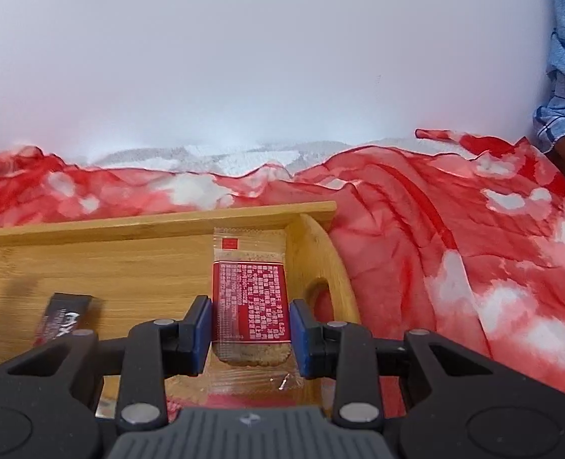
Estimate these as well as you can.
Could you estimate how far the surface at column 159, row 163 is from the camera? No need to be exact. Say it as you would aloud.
Forty-five centimetres
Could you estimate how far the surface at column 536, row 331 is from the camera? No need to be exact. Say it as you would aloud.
Twenty-two centimetres
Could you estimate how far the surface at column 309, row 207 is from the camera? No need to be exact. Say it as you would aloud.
Thirty centimetres
